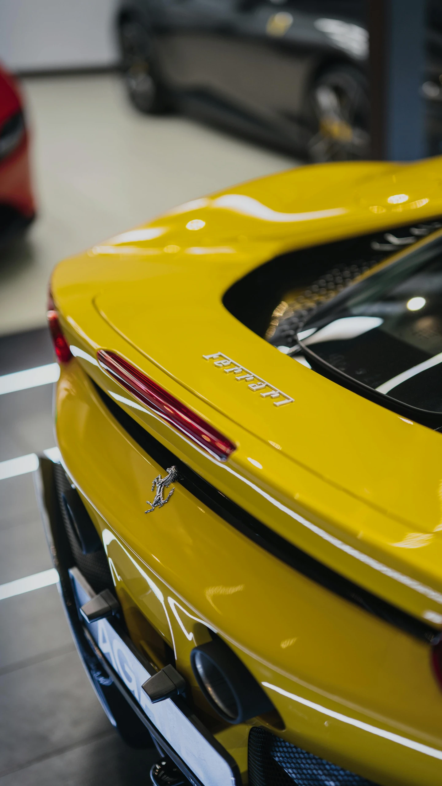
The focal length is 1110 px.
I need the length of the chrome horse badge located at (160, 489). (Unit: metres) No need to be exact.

About 0.1 m.

